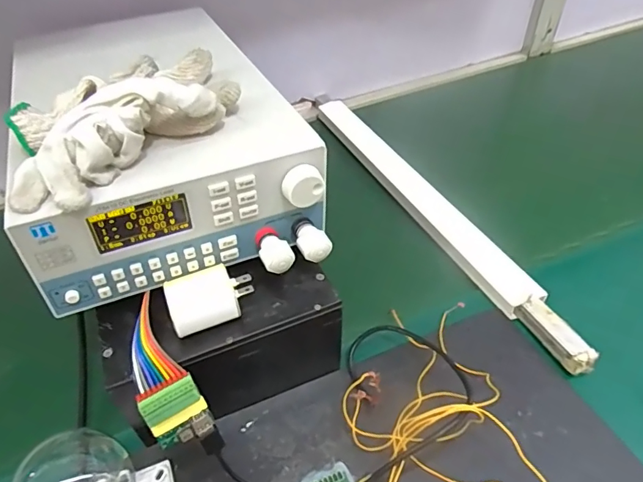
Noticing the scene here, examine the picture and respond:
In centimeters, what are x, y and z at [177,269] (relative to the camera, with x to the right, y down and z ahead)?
(-10.8, 2.1, 34.7)

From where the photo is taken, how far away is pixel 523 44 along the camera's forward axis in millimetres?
875

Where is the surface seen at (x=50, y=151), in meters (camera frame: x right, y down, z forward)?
(-0.170, -0.056, 0.284)

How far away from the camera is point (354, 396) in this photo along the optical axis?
1.279ft

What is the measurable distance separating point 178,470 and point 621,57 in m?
1.286

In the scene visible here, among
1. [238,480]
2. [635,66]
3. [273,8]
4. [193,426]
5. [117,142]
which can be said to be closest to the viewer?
[117,142]

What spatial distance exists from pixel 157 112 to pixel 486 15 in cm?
66.3

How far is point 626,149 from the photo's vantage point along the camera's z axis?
1.223 metres

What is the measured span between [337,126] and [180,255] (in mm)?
426

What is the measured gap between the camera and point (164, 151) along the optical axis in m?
0.334

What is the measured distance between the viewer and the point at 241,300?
0.360 meters

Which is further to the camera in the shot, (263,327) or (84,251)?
(263,327)

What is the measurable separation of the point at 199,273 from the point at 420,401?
208 millimetres

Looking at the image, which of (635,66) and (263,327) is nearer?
(263,327)

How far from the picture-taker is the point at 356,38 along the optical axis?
30.63 inches

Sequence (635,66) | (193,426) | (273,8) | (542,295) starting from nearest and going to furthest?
1. (193,426)
2. (542,295)
3. (273,8)
4. (635,66)

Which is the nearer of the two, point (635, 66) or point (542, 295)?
point (542, 295)

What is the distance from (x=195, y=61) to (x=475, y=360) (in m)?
0.356

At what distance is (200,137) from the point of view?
0.341 meters

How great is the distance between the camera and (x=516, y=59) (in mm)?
890

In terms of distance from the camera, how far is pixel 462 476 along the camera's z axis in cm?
37.5

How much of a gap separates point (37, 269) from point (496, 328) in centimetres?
39.3

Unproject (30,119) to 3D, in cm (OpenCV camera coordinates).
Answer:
(-18.9, -7.9, 29.3)
